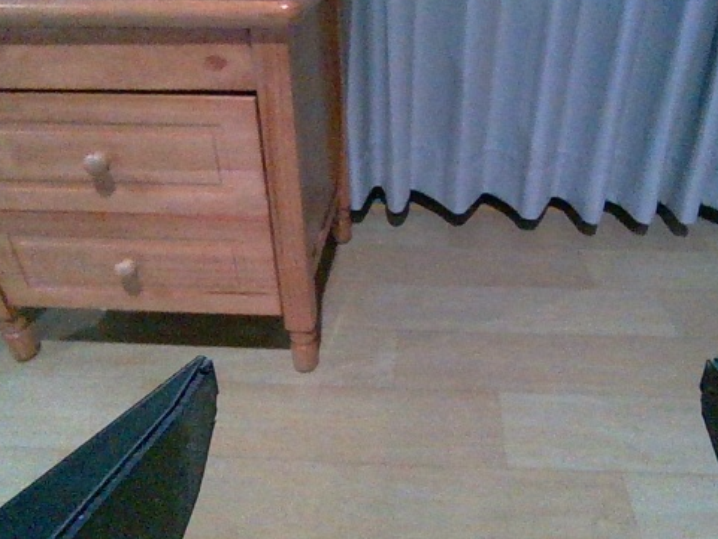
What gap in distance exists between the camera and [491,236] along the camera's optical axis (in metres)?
1.163

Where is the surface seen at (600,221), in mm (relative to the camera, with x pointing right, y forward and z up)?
(495, 1177, 98)

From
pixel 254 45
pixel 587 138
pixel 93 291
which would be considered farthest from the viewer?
pixel 587 138

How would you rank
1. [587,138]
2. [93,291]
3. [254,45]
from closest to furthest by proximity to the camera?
[254,45]
[93,291]
[587,138]

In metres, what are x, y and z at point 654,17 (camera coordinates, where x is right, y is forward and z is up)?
(0.479, 0.909, 0.410)

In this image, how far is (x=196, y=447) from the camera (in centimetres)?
9.6

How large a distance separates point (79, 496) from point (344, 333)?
2.874ft

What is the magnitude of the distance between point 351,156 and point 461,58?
261 millimetres

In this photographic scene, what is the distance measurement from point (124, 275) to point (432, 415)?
17.04 inches

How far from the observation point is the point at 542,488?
0.684 meters

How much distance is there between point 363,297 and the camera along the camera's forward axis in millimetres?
1018

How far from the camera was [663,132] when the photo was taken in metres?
0.991

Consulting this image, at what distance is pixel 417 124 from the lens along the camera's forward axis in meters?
1.042

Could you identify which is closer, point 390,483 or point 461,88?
point 390,483

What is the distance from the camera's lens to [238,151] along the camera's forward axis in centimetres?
67.6

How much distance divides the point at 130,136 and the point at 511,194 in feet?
2.303

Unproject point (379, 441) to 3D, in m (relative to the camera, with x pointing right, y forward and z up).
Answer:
(0.028, 0.760, -0.217)

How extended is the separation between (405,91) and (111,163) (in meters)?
0.506

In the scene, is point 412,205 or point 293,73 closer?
point 293,73

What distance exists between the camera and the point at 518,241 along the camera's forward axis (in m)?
1.143

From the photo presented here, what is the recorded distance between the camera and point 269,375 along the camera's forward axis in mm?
872

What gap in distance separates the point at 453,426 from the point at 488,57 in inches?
23.71

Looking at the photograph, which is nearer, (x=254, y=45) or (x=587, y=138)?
(x=254, y=45)
